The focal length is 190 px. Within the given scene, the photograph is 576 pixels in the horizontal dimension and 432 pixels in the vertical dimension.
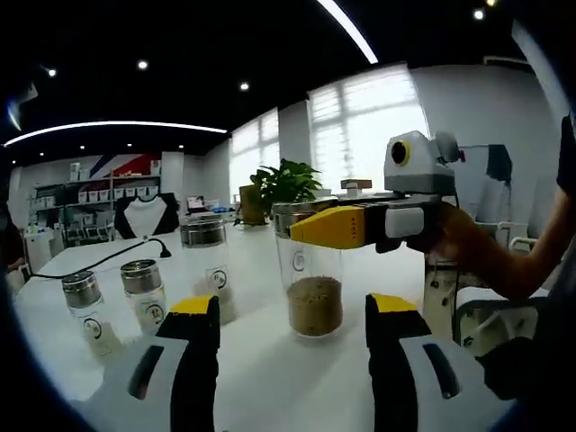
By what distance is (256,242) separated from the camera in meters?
0.659

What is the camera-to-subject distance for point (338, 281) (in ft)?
0.482

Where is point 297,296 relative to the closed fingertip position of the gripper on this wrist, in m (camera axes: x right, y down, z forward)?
(0.005, 0.017, 0.020)

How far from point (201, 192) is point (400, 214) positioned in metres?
5.622

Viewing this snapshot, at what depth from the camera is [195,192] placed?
15.902ft

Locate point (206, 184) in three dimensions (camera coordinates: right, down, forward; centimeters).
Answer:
(-255.2, -87.6, 506.7)

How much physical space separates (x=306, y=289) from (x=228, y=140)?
15.747 ft

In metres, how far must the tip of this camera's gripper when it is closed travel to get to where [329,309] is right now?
0.047

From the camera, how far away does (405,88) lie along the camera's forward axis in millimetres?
1730

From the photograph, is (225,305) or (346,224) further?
(225,305)

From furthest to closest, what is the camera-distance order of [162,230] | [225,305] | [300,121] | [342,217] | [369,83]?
[300,121]
[369,83]
[162,230]
[225,305]
[342,217]

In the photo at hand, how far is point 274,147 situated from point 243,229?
8.814 ft

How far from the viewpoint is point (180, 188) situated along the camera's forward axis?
445.1 cm

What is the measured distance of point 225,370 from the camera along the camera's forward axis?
11.3 centimetres

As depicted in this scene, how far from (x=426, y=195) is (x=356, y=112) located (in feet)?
8.623

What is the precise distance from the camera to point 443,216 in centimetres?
14.3

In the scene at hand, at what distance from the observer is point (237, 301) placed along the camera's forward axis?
0.811 ft

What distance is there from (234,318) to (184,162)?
5.641 meters

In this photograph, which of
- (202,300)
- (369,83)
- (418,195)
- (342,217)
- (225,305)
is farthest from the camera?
(369,83)

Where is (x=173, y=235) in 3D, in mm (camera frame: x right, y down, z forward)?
(-664, 117, 885)

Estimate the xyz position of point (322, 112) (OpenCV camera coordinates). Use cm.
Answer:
(43.7, -156.1, 258.1)

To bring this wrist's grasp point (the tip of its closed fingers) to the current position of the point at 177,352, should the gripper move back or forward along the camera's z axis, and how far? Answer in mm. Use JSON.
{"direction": "back", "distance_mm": 74}

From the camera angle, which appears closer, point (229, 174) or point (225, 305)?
point (225, 305)

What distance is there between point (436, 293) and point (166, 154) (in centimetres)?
613.9

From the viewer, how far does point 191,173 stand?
15.716 feet

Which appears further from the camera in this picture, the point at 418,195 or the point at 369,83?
the point at 369,83

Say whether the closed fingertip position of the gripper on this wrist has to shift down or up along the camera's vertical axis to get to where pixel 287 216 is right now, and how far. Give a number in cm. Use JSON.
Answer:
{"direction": "up", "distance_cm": 4.9}
